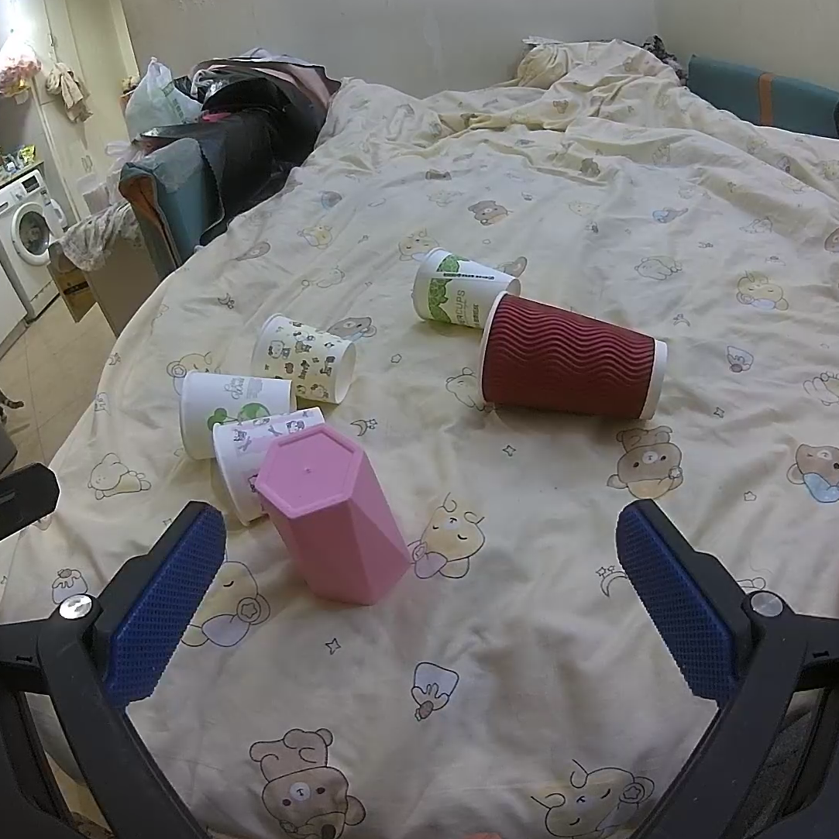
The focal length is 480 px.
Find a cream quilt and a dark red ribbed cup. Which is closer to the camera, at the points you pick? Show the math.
Cream quilt: at (510, 695), depth ~ 19.0 cm
Dark red ribbed cup: at (545, 355), depth ~ 31.9 cm
Comparison: 19.0 < 31.9
Closer: cream quilt
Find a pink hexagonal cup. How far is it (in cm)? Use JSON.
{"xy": [321, 492], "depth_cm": 19.8}
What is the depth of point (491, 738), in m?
0.175
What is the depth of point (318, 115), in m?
1.211
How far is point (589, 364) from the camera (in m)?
0.311
